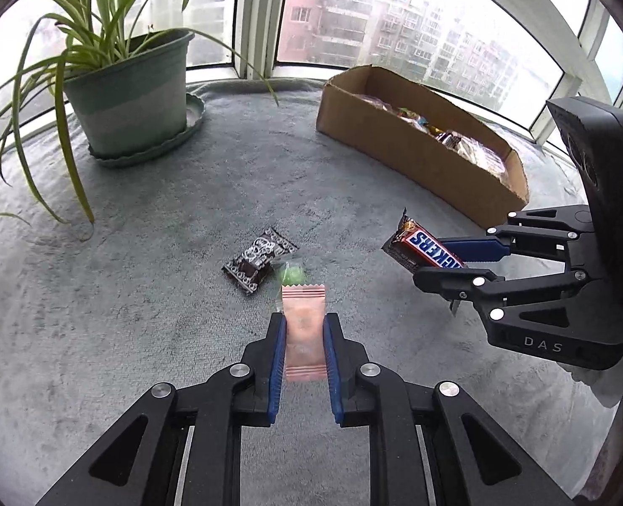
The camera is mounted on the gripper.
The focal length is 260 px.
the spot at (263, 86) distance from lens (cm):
31.4
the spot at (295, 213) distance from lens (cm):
20.8
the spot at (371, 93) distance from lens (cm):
34.4
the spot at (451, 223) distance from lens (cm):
23.9
